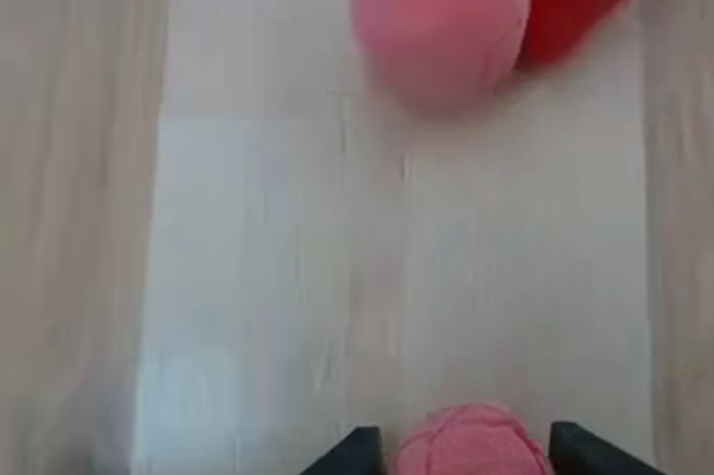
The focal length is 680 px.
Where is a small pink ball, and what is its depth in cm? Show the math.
Location: (437, 1)
Opposite edges: (355, 31), (523, 31)
Size in pixels = 523 - 355 = 168 px
Real size ≈ 2.7 cm
Distance = focal length * real size / size in pixels = 680 * 2.7 / 168 = 10.9 cm
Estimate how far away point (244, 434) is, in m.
0.11
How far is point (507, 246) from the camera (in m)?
0.12
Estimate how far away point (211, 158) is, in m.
0.12
